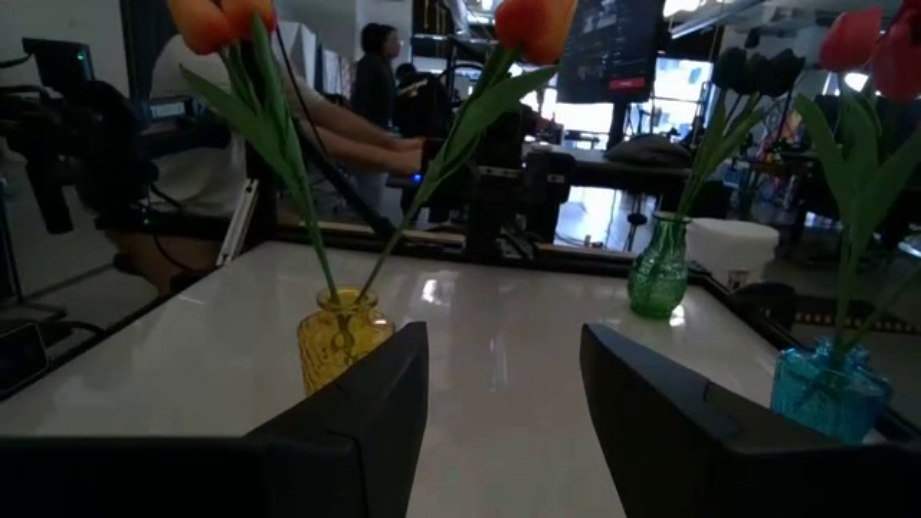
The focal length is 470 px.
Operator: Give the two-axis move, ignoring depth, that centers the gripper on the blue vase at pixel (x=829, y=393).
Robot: 25.3cm to the right, then 15.2cm down.
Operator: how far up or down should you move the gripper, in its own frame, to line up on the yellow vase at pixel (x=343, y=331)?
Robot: 10.7cm down.
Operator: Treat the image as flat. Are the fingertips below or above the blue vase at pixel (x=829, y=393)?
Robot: Above.
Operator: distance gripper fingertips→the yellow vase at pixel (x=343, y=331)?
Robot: Roughly 24.2cm.
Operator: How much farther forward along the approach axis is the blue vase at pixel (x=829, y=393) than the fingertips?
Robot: Roughly 18.5cm.
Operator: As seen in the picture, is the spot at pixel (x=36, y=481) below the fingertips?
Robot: Yes.
